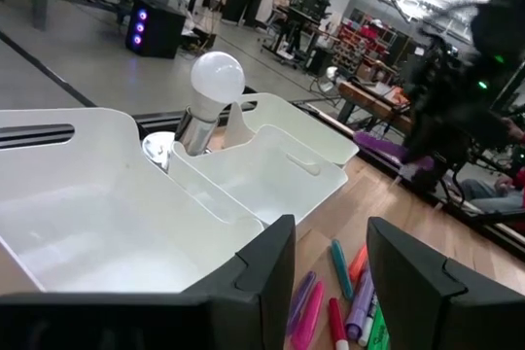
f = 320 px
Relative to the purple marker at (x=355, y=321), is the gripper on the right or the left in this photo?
left
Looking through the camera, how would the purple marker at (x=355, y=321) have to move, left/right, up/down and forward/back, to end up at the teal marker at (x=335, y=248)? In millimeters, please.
10 left, 48 up, 99 forward
